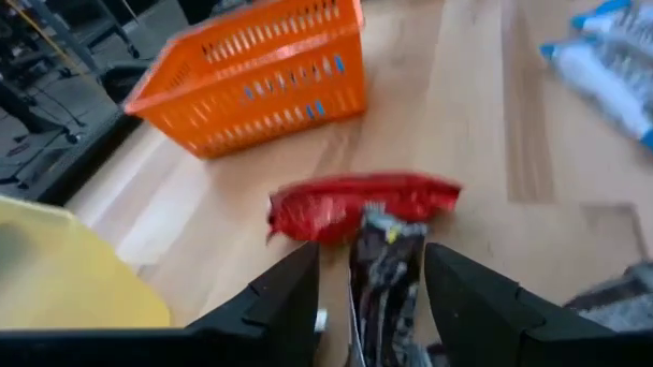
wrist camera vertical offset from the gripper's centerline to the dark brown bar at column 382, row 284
Shift 15mm down to line up.
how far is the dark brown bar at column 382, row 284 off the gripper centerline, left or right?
4mm to the right or so.
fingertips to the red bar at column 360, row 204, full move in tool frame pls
2mm to the left, 2mm up and 40mm forward, relative to the hand.
